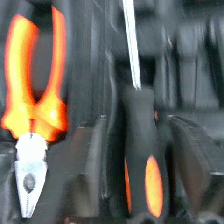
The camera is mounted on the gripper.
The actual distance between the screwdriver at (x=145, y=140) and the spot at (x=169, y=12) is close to 8.3 cm.
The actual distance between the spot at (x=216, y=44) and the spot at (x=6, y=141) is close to 14.7 cm.
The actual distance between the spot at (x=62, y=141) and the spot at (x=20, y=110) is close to 3.5 cm.
